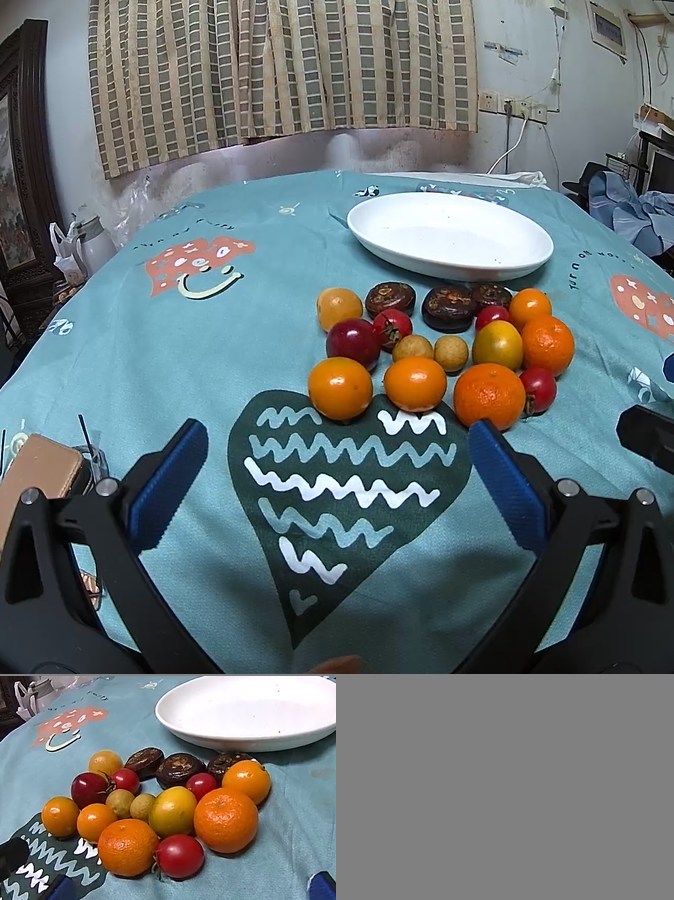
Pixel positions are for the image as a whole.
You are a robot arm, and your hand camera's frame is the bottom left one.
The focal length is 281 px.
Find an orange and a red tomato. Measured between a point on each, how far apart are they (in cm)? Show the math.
Orange: at (128, 847), depth ≈ 18.2 cm
Red tomato: at (181, 856), depth ≈ 18.0 cm
Gap in the image plane ≈ 3.6 cm
Depth gap = 18.2 - 18.0 = 0.2 cm
Total distance = √(gap in the image plane² + depth gap²) = √(3.6² + 0.2²) = 3.6 cm
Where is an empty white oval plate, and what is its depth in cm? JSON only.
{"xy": [253, 708], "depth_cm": 37.6}
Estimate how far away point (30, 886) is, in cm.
20.1
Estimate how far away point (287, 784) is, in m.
0.237
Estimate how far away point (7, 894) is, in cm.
19.7
